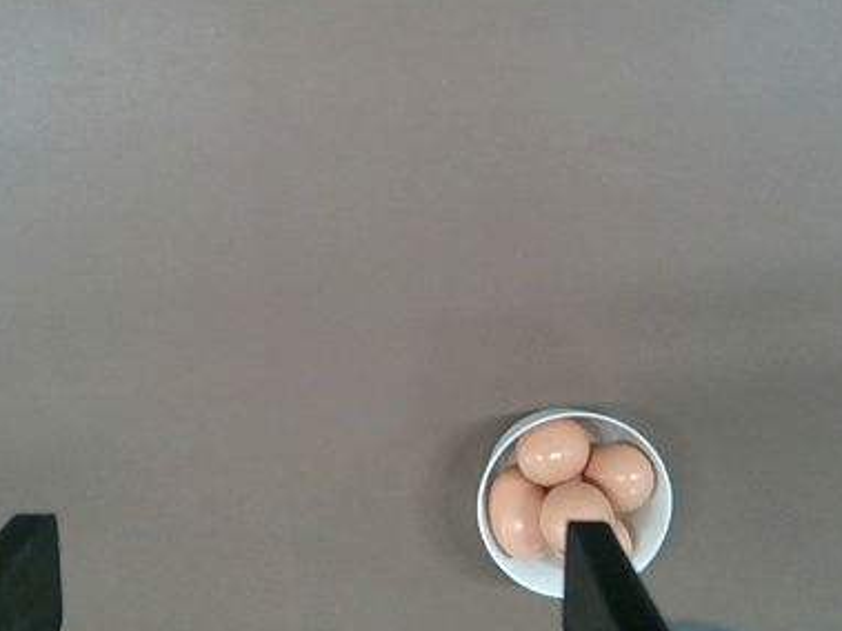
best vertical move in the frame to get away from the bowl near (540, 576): up
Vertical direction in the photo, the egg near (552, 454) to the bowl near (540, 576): down.
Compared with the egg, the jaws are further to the left in the image.
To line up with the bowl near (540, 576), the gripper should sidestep right.
